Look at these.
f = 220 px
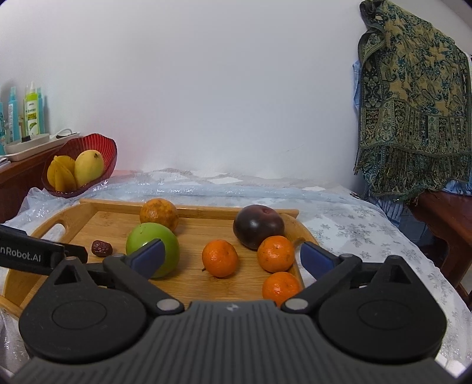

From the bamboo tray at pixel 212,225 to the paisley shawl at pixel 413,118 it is 25.9 inches.
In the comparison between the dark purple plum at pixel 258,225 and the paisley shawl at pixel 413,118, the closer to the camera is the dark purple plum.
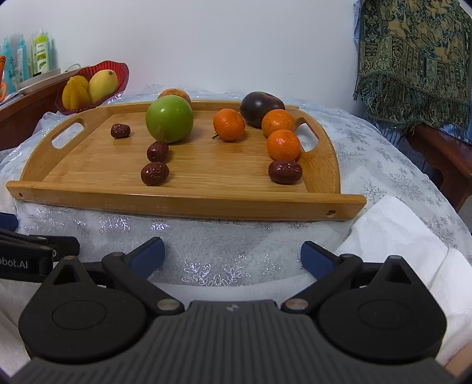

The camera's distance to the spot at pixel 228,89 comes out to 26.0 inches.
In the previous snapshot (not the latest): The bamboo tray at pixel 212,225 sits 12.6 inches from the camera.
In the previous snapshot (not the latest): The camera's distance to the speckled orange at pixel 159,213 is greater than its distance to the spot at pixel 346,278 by 7.6 inches.
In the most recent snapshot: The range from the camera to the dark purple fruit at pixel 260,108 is 11.1 inches.
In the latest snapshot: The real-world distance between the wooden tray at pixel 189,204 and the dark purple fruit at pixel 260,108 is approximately 7.3 inches.
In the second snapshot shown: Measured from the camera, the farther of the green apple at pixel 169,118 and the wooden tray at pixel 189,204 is the green apple.
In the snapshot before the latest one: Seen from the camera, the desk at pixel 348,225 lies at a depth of 14.2 inches.
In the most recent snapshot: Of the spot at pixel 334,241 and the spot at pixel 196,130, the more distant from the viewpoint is the spot at pixel 196,130.
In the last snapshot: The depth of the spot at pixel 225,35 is 21.8 inches.
